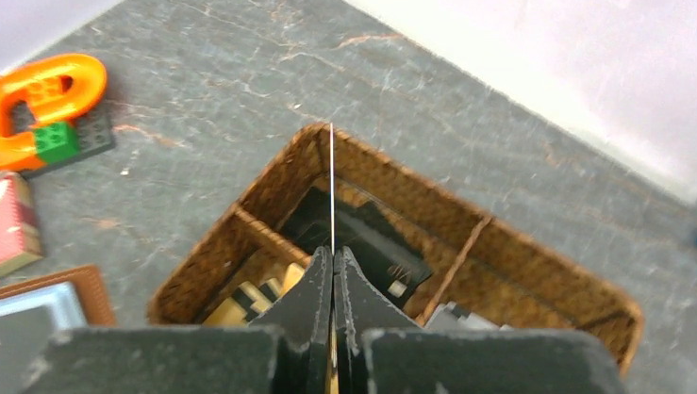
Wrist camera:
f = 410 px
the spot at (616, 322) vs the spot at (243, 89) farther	spot at (243, 89)
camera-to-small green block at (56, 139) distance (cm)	38.5
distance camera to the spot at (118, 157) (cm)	41.0
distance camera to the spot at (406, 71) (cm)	44.6
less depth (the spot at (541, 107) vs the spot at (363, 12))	spot at (541, 107)
